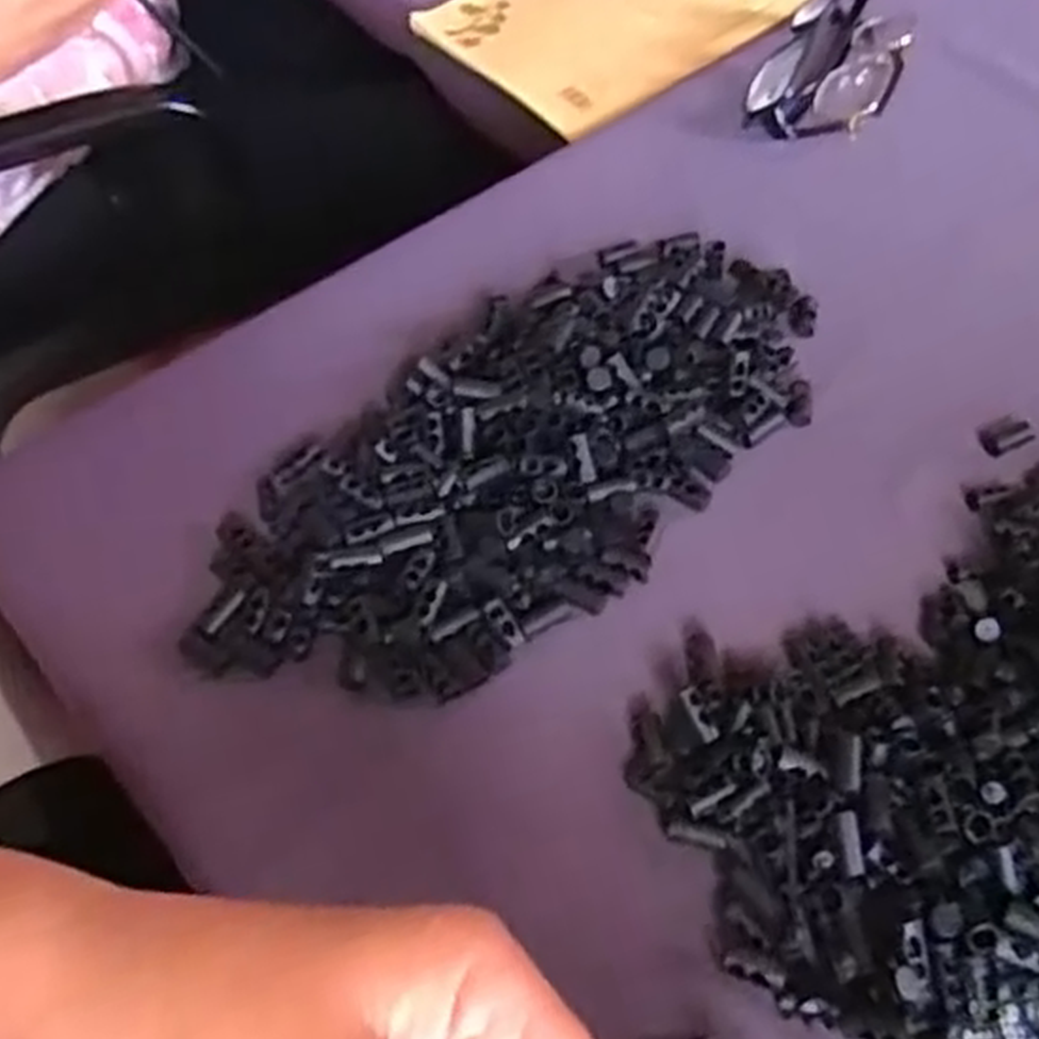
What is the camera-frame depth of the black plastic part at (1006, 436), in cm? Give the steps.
Edges: (980, 446), (1030, 422)
Real span across the line of sight ≈ 2.2 cm
Span in the image = √((1030 - 980)² + (446 - 422)²) = 55 px
Focal length ≈ 1100 px
Depth = focal length × real span / span in the image = 1100 × 2.2 / 55 = 44.0 cm
